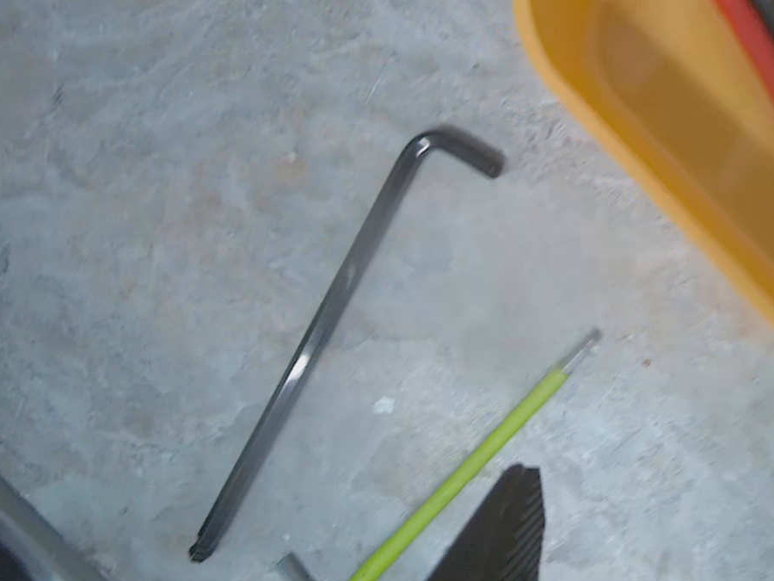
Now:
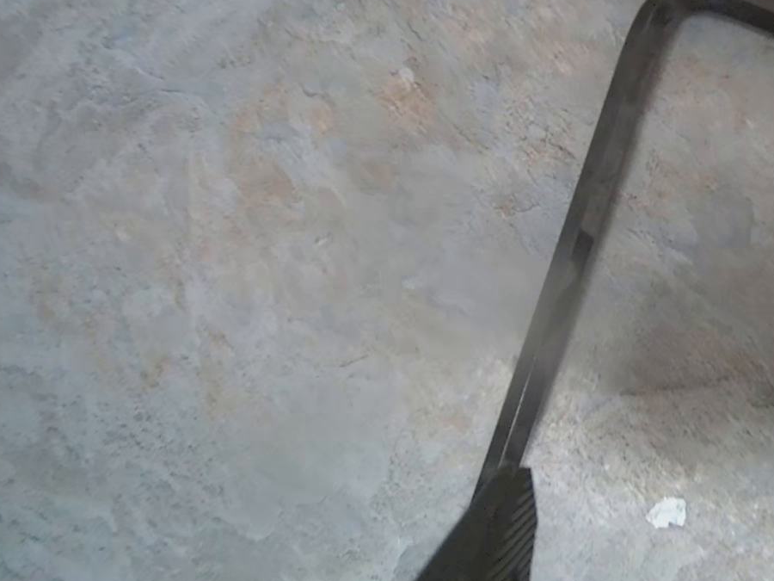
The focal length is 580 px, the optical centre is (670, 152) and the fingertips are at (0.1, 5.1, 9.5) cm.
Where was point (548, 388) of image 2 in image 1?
[332, 329]
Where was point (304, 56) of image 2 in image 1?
[241, 137]
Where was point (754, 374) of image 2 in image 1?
[440, 338]
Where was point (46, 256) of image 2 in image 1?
[81, 220]
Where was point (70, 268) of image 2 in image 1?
[93, 229]
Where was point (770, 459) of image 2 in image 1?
[440, 383]
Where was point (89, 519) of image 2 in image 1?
[73, 369]
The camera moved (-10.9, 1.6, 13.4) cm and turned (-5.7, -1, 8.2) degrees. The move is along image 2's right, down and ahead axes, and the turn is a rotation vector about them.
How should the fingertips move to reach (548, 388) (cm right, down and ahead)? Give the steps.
In image 1: (332, 329)
Lens distortion: small
With the camera's turn undone = (332, 329) rotated by (5.7, 1, -8.2) degrees = (378, 310)
Disparity in x = 378 - 548 = -170 px
Pixels from centre = 378 - 670 = -292 px
Depth = (focal length · move right - pixels from centre · move ahead) / disparity = (580 · (-10.9) - (-292) · 13.4) / (-170) = (-6322 - (-3912.8)) / (-170) = -2409.2 / (-170) = 14.2 cm
Right of the camera ≈ -3.0 cm
Down from the camera ≈ 5.4 cm
Offset = (right, down, depth) - fingertips = (-3.0, 5.4, 14.2) - (0.1, 5.1, 9.5) = (-3.1, 0.3, 4.7) cm
Between the fingers? no
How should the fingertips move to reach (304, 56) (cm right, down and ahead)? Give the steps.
In image 1: (241, 137)
Lens distortion: small, but non-square pixels can throw off triangulation
Depth ≈ 14.4 cm
Right of the camera ≈ -9.1 cm
Down from the camera ≈ -2.2 cm
Offset = (right, down, depth) - fingertips = (-9.1, -2.2, 14.4) - (0.1, 5.1, 9.5) = (-9.2, -7.3, 4.9) cm
Between the fingers? no
